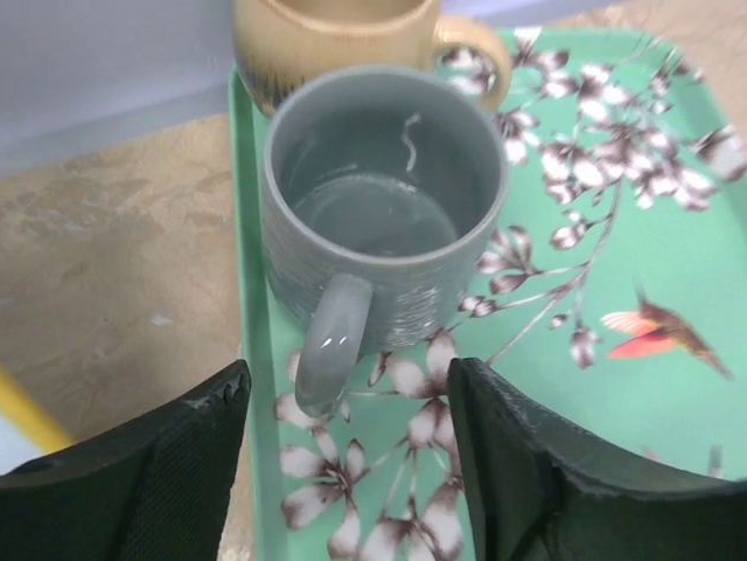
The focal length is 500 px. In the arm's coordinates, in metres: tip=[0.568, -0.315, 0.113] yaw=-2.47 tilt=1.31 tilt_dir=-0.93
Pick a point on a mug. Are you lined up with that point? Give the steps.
Mug: pixel (386, 170)
Spot straight below the gripper: (343, 429)
Error right in the image: about 0.012 m
Error up in the image: about 0.105 m
Image right, in the arm's axes = (cos(yaw), sin(yaw)) = (cos(-2.47), sin(-2.47)) = (-0.783, -0.622)
Image up, in the arm's axes = (-sin(yaw), cos(yaw)) = (0.622, -0.783)
Move = error right * image right + error up * image up = 0.012 * (-0.783, -0.622) + 0.105 * (0.622, -0.783) = (0.056, -0.090) m
Target = tip + move = (0.568, -0.315) + (0.056, -0.090) = (0.624, -0.405) m
Length of the move = sqrt(0.056^2 + (-0.090)^2) = 0.106 m
Lined up (within 0.02 m)? 0.106 >= 0.02, so no
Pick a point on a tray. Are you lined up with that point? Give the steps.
Tray: pixel (637, 215)
Spot straight below the gripper: (343, 429)
Error right in the image: about 0.168 m
Error up in the image: about 0.128 m
Image right, in the arm's axes = (cos(yaw), sin(yaw)) = (cos(-2.47), sin(-2.47)) = (-0.783, -0.622)
Image up, in the arm's axes = (-sin(yaw), cos(yaw)) = (0.622, -0.783)
Move = error right * image right + error up * image up = 0.168 * (-0.783, -0.622) + 0.128 * (0.622, -0.783) = (-0.052, -0.205) m
Target = tip + move = (0.568, -0.315) + (-0.052, -0.205) = (0.516, -0.520) m
Length of the move = sqrt((-0.052)^2 + (-0.205)^2) = 0.211 m
Lined up (within 0.02 m)? 0.211 >= 0.02, so no
